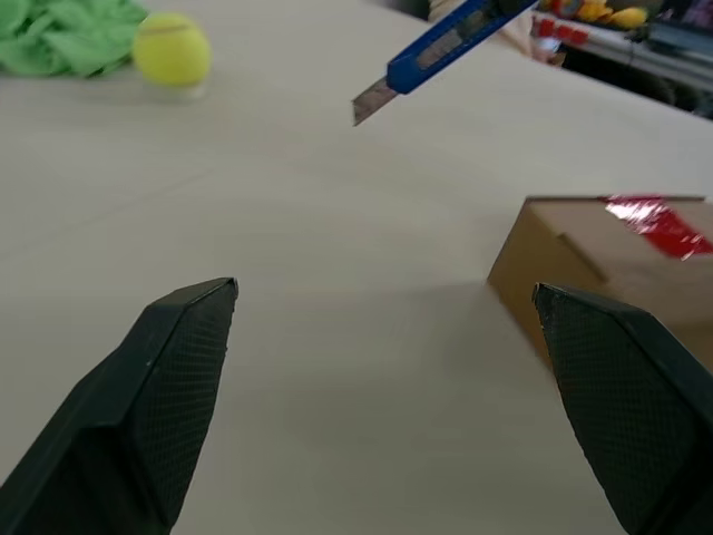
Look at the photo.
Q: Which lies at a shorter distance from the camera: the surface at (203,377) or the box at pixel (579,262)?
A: The surface at (203,377)
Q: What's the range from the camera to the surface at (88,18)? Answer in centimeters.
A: About 42.5 cm
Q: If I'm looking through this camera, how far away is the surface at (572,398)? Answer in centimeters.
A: About 8.5 cm
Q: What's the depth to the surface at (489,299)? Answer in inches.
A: About 9.4 in
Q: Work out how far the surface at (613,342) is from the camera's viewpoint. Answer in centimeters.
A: About 7.4 cm
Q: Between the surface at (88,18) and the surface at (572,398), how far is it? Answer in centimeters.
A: About 52.9 cm
